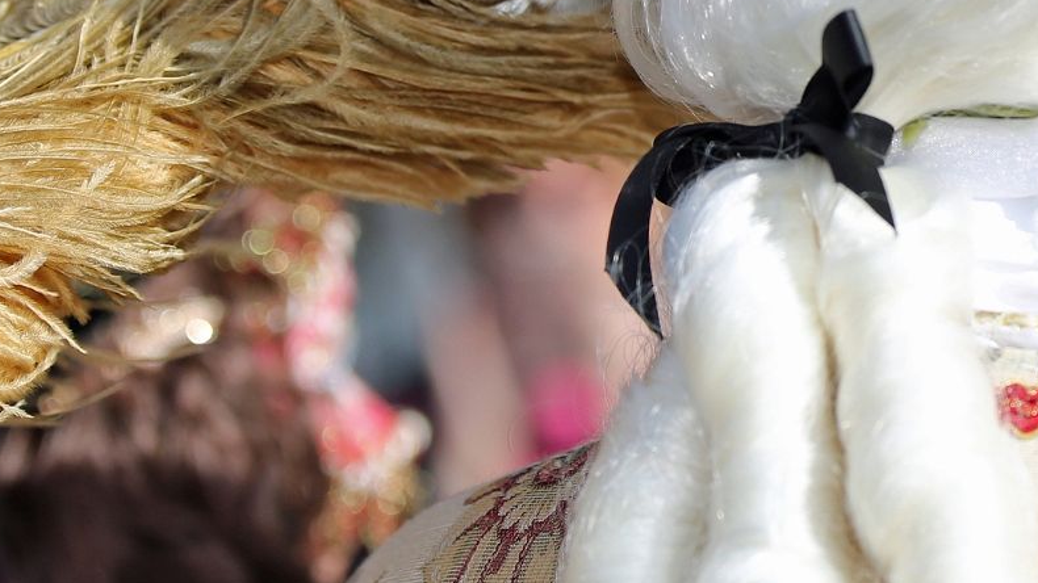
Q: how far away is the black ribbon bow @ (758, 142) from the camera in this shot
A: 95.1 cm.
